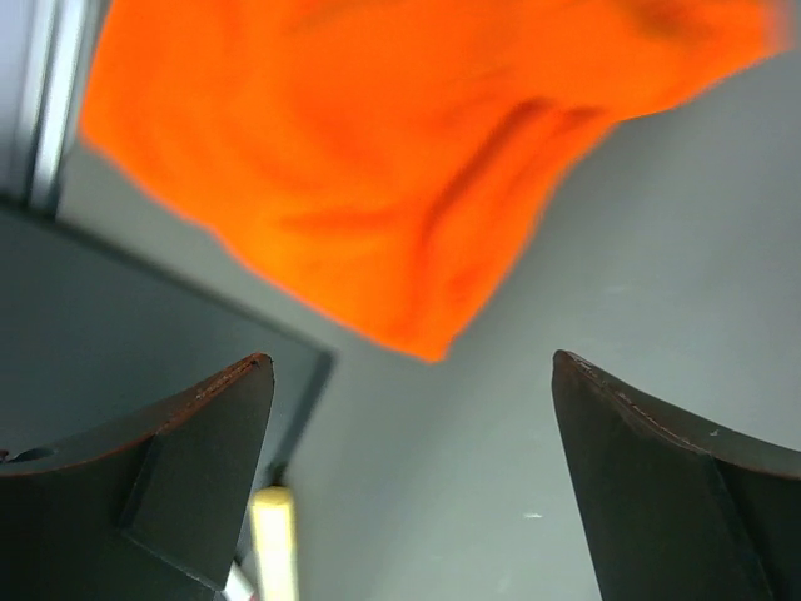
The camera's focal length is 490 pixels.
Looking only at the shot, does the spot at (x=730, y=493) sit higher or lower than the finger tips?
The spot at (x=730, y=493) is lower in the shot.
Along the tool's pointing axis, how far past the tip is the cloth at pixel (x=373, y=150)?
Around 3.5 in forward.
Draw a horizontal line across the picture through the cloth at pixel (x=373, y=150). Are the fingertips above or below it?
The fingertips appear below the cloth at pixel (x=373, y=150) in the picture.
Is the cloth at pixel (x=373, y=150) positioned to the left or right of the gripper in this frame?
Easy: left.
